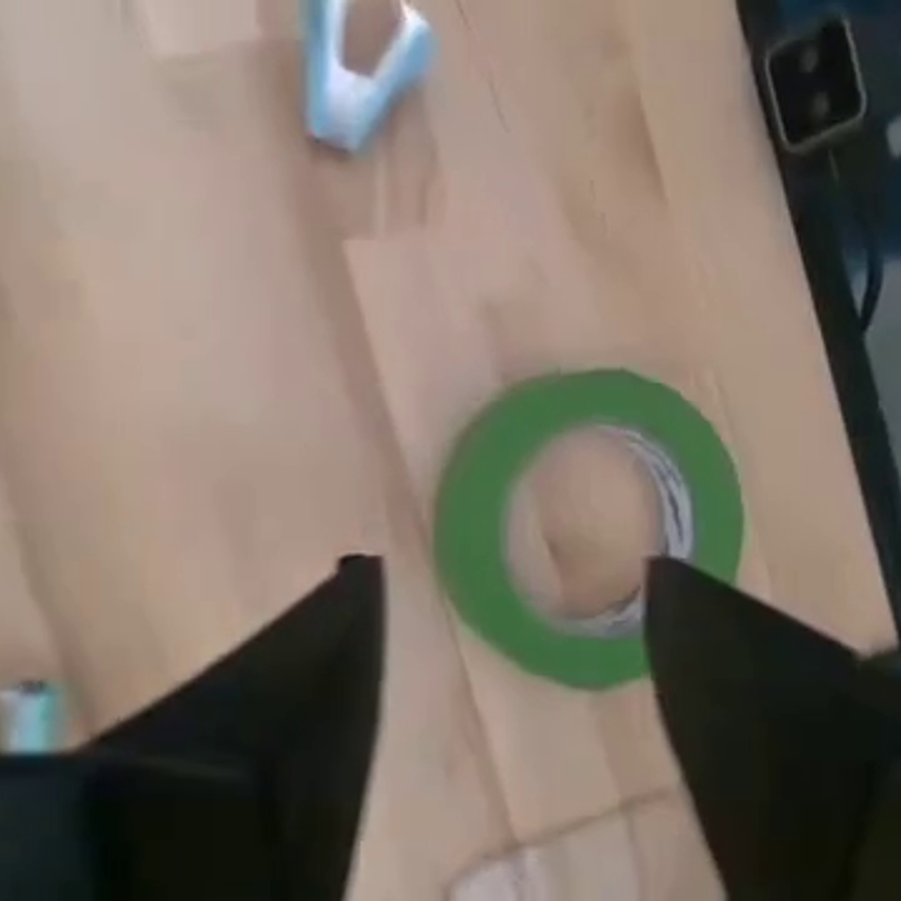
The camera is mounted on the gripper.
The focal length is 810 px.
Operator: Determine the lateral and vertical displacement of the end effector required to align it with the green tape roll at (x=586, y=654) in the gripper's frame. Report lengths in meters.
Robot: 0.042 meters to the right and 0.120 meters down
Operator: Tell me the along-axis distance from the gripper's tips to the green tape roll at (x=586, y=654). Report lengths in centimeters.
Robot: ~16.8 centimeters
